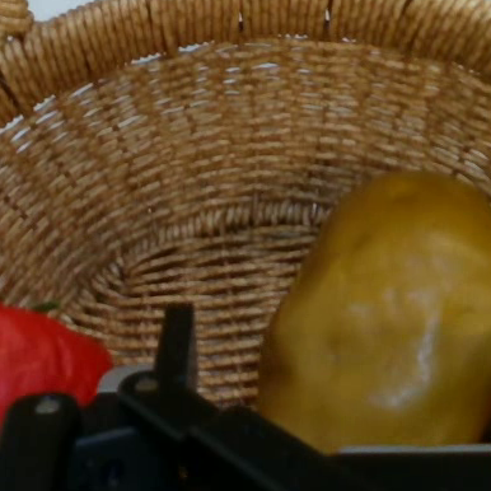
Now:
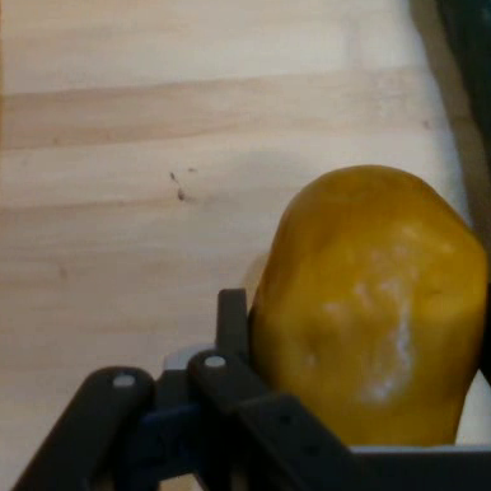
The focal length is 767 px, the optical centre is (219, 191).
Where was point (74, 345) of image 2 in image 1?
out of view
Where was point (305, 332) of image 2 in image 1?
moved
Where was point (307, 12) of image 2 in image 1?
out of view
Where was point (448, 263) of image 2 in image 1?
moved
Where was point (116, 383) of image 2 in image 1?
on the gripper
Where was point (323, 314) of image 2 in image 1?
moved
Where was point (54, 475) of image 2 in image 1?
on the gripper
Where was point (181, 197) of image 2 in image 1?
out of view
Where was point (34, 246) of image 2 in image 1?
out of view
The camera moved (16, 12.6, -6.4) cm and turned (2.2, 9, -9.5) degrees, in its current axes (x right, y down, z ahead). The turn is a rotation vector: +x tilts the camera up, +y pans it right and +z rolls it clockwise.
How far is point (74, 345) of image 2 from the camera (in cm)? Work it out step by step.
Match in image 1: out of view, so can't triangulate
Depth by eye ~ 25.8 cm
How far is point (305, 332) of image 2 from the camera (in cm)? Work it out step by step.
Match in image 1: it moved, so can't triangulate
Depth by eye ~ 15.3 cm
